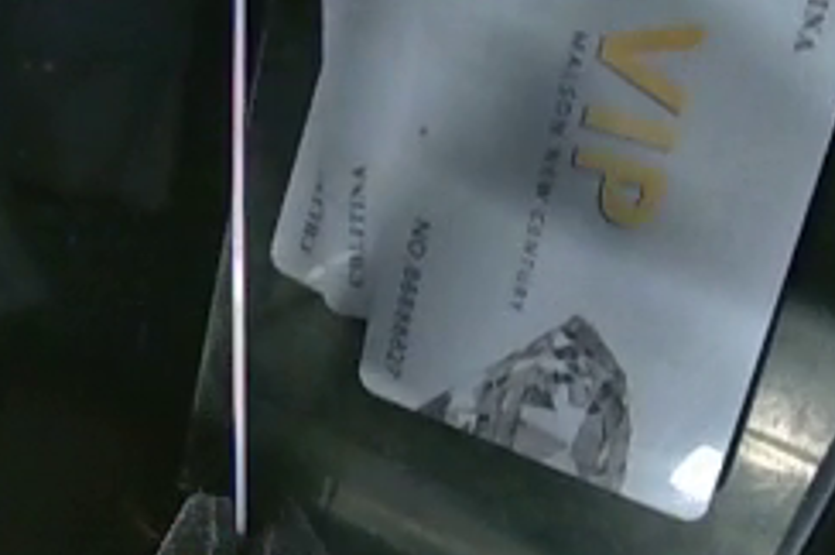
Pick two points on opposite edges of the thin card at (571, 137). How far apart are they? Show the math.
Actual size ≈ 5.3 cm
Edge pixels: (414, 104), (812, 189)
Size in pixels = sqrt((812 - 414)^2 + (189 - 104)^2) = 407 px
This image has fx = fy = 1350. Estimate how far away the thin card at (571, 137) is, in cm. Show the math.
Depth = focal length * actual size / size in pixels = 1350 * 5.3 / 407 = 17.6 cm
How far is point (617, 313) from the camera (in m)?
0.178
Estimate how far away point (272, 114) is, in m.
0.198
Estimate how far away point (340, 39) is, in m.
0.188
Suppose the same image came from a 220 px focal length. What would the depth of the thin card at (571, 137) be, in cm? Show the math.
Depth = focal length * actual size / size in pixels = 220 * 5.3 / 407 = 2.9 cm
